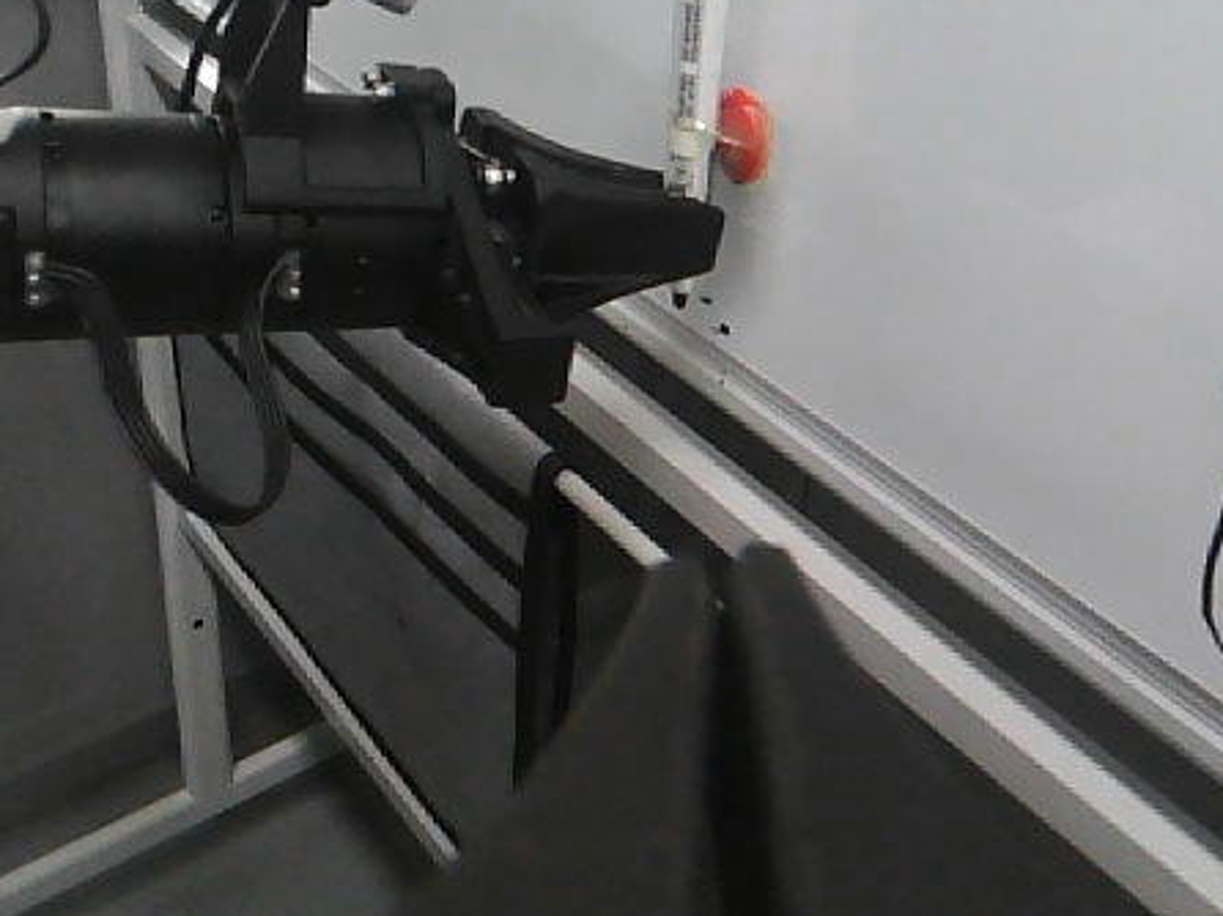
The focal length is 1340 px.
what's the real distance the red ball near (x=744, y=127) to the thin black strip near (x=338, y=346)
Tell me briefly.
Approximately 33.3 centimeters.
